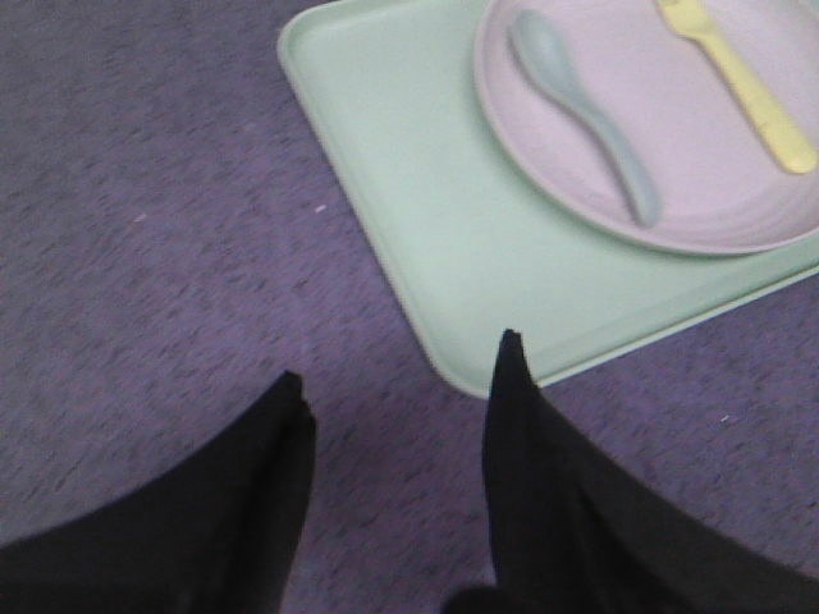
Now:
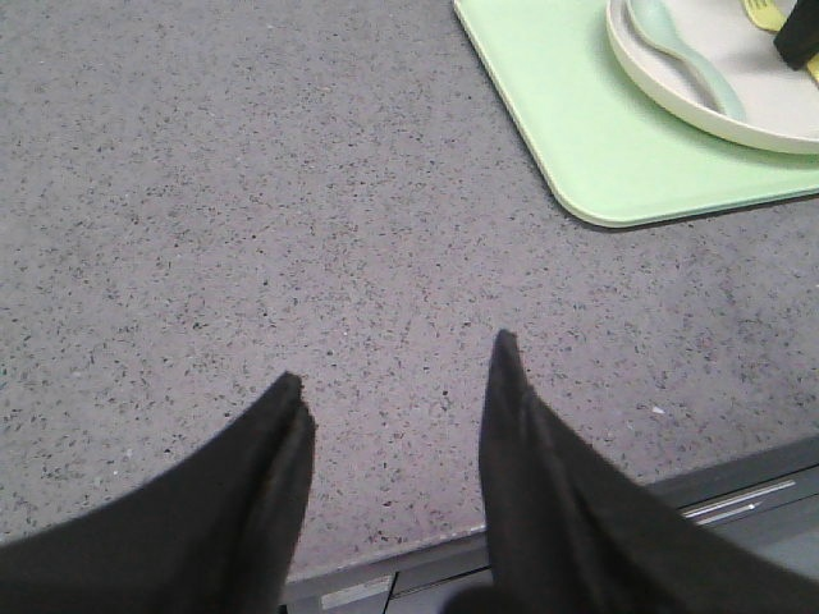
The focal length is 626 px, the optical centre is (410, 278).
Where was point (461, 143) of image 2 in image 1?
[313, 287]
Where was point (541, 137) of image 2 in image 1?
[412, 261]
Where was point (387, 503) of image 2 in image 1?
out of view
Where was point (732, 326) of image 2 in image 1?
hidden
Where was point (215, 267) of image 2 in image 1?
hidden
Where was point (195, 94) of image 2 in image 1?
out of view
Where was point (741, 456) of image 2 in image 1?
out of view
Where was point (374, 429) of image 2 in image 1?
out of view
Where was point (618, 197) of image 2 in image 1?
hidden
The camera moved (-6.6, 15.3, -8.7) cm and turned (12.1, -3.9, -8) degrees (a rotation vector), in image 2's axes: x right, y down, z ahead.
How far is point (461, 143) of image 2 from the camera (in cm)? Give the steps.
Match in image 1: (313, 287)
Lens distortion: small
Without the rotation = (313, 287) rotated by (-12.1, 3.9, 8) degrees = (345, 410)
Parallax in y = 410 - 143 = 267 px
Pixels from centre = 410 - 278 = 132 px
Depth = (focal length × move down - pixels from centre × move ahead) / parallax = (626 × 15.3 - 132 × (-8.7)) / 267 = (9577.8 - (-1148.4)) / 267 = 10726.2 / 267 = 40.2 cm
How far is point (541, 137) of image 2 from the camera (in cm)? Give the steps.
Match in image 1: (412, 261)
Lens distortion: small
Without the rotation = (412, 261) rotated by (-12.1, 3.9, 8) degrees = (448, 398)
Parallax in y = 398 - 137 = 261 px
Pixels from centre = 398 - 278 = 120 px
Depth = (focal length × move down - pixels from centre × move ahead) / parallax = (626 × 15.3 - 120 × (-8.7)) / 261 = (9577.8 - (-1044)) / 261 = 10621.8 / 261 = 40.7 cm
